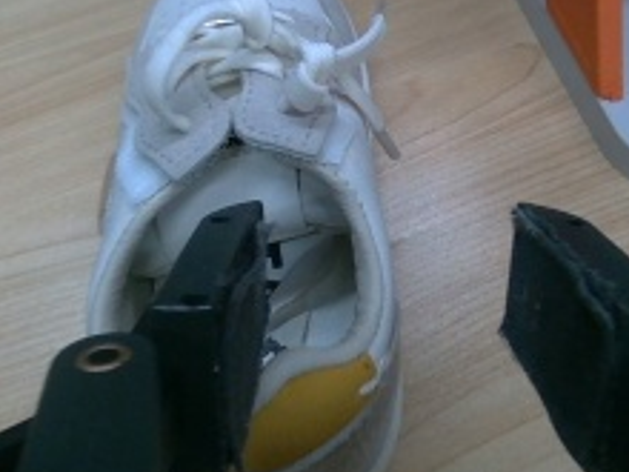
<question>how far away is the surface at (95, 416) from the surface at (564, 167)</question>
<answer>approximately 16.0 cm</answer>
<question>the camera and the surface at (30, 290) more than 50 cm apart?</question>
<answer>no</answer>
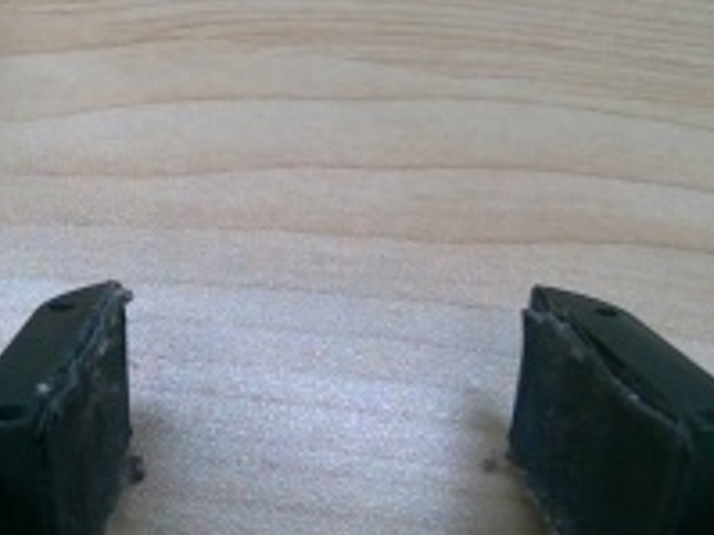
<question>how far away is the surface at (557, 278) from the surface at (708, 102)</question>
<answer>approximately 5.1 cm</answer>
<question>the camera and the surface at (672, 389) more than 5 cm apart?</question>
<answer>yes</answer>
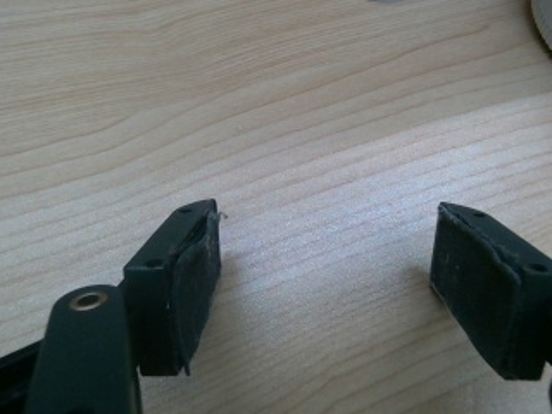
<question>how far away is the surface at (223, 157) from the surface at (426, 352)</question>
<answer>approximately 8.6 cm</answer>
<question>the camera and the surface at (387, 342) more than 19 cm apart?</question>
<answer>no</answer>
